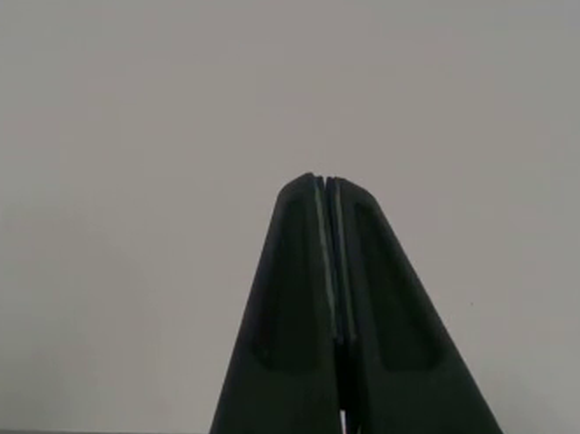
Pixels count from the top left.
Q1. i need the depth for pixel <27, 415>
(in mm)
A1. 281mm.

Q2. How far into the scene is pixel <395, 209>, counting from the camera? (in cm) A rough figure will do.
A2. 37cm.

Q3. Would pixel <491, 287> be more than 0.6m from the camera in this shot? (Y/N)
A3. N.

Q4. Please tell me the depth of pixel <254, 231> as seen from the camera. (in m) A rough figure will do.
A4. 0.36m.

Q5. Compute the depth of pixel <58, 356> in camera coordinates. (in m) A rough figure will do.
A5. 0.30m.

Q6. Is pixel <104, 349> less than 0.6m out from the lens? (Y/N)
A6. Y.

